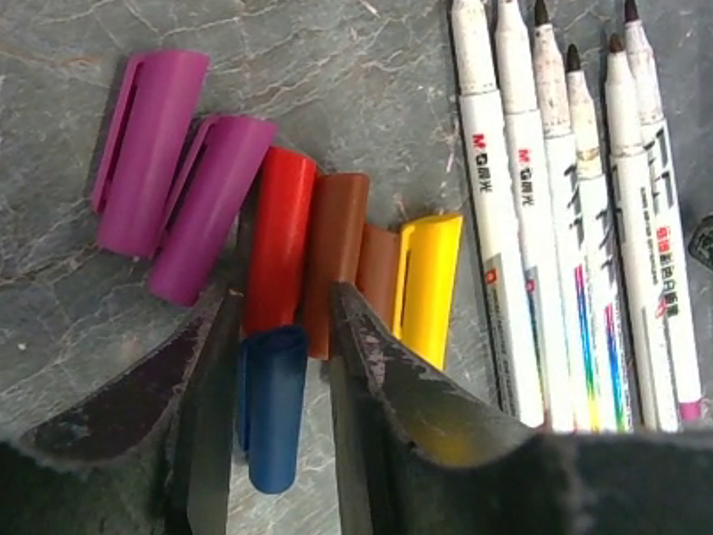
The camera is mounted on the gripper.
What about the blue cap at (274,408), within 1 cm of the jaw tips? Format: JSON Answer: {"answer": false}
